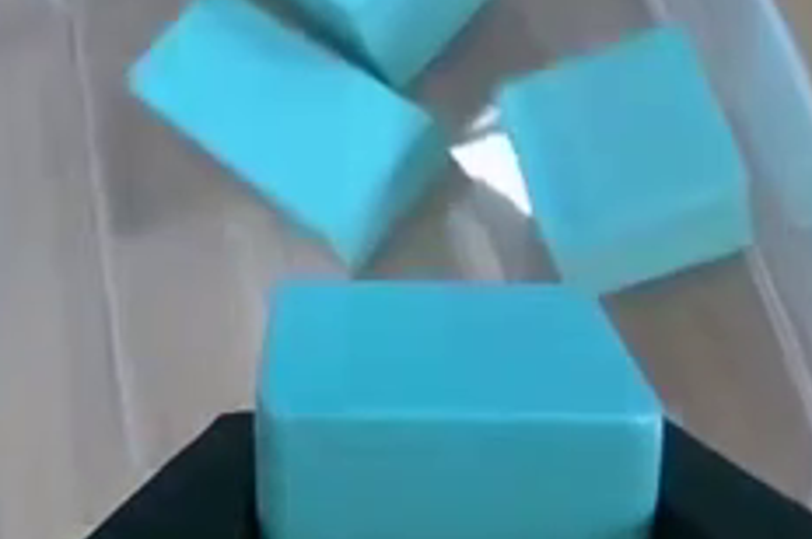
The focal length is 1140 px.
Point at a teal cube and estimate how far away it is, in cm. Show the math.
Position in the image: (456, 400)
Edge pixels: (260, 523), (649, 523)
Apparent size = 649 - 260 = 389 px
Actual size ≈ 2.8 cm
Distance from the camera = focal length × actual size / apparent size = 1140 × 2.8 / 389 = 8.2 cm
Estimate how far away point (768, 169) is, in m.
0.19
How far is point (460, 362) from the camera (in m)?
0.09
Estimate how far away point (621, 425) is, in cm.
7.9
